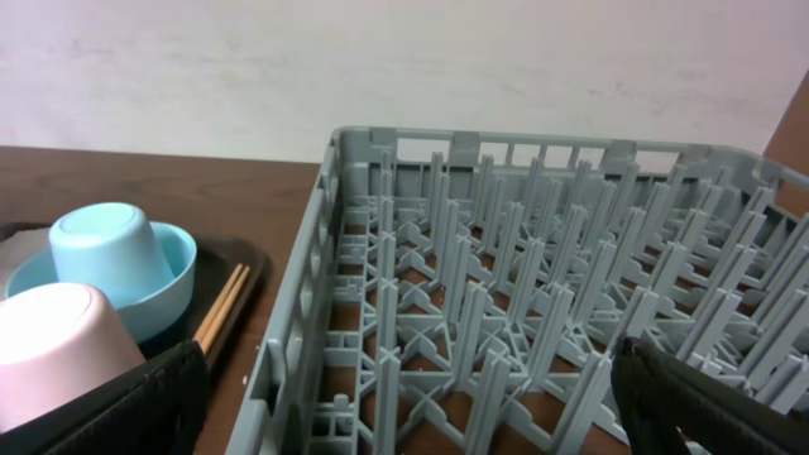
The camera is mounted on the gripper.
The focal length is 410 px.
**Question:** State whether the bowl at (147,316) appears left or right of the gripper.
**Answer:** left

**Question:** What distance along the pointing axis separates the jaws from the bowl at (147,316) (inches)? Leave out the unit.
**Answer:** 6.2

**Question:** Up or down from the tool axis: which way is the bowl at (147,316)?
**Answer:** down

